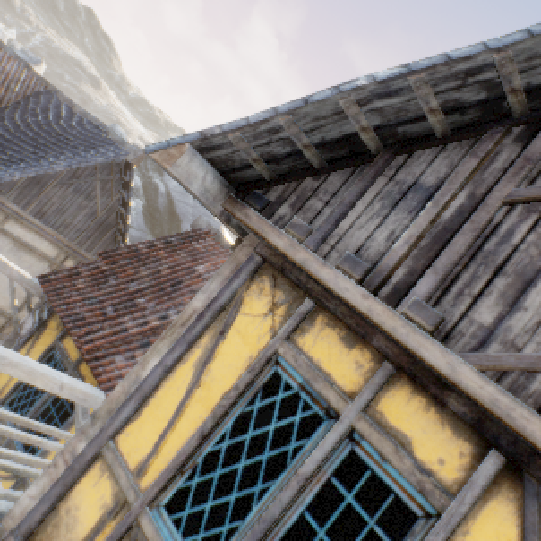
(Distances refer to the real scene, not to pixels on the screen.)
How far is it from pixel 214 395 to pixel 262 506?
86 cm

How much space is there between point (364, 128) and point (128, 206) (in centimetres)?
1260

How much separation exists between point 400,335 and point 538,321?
0.74 m

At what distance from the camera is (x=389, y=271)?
3554 millimetres

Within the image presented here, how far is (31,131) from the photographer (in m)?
16.1

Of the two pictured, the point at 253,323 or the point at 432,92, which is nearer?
the point at 432,92

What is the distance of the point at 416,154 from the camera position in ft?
12.8

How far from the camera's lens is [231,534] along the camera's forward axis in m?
3.65

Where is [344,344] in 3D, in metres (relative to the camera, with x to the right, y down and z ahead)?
(0.50, 0.47, 3.83)

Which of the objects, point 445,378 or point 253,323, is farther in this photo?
point 253,323

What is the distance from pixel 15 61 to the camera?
18765 millimetres

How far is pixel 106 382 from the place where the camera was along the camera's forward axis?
8.91 m

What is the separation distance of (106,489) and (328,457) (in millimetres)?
1758

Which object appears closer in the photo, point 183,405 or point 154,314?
point 183,405

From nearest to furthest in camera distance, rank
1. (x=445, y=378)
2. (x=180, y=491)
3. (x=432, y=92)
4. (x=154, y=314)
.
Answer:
(x=445, y=378) < (x=432, y=92) < (x=180, y=491) < (x=154, y=314)

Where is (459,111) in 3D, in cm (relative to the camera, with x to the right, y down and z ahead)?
(124, -105, 362)

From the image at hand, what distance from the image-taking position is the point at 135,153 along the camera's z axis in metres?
14.7

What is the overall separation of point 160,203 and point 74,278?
2376cm

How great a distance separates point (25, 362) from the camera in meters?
7.59

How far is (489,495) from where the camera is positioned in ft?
9.82

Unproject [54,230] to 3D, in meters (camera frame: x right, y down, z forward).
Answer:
(-5.61, -1.14, 15.19)

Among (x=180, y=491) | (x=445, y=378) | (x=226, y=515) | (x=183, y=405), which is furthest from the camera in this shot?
(x=183, y=405)

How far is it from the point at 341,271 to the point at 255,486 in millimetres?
1430
